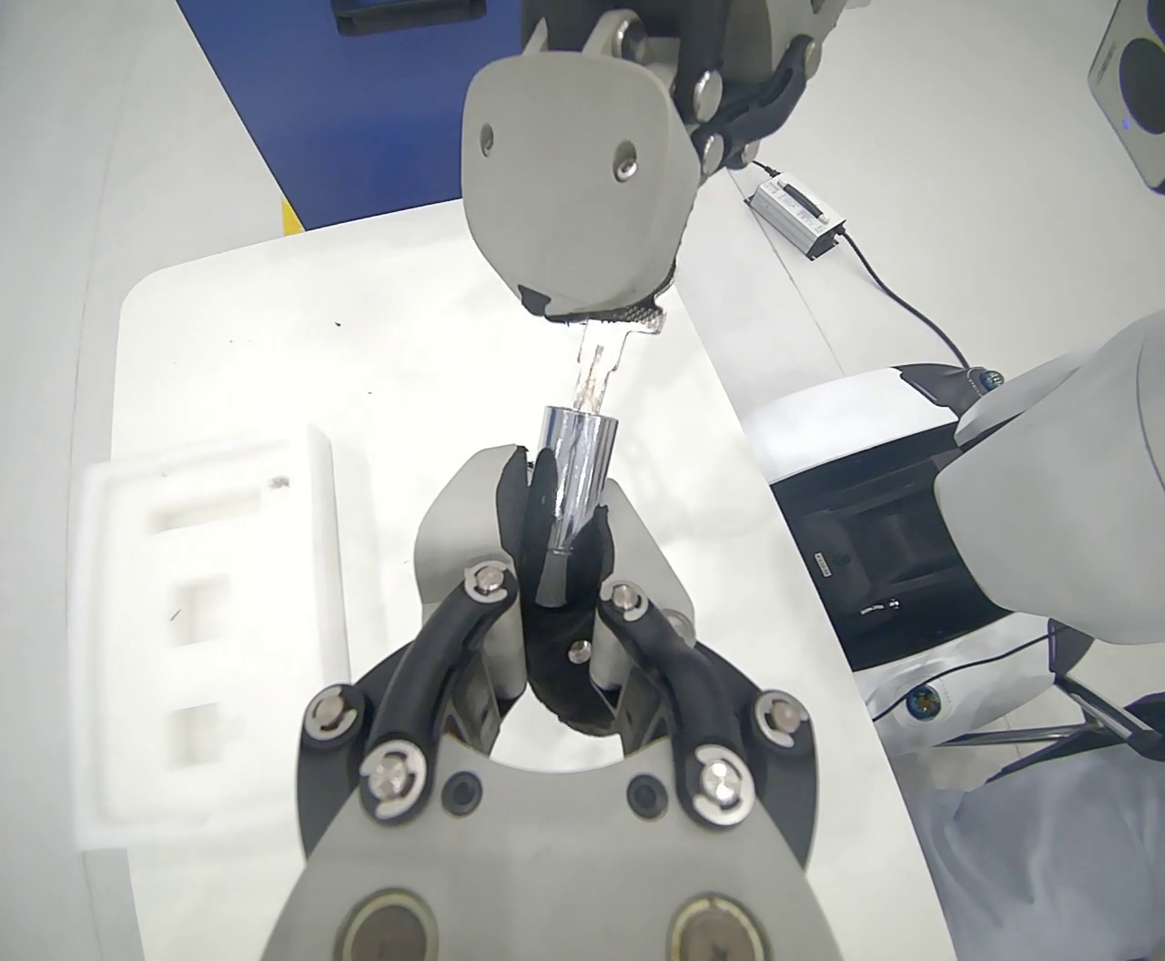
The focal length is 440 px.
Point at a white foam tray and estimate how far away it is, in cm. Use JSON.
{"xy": [204, 589], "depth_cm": 33.5}
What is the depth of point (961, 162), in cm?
145.2
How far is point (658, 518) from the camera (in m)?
0.39
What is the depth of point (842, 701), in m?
0.35
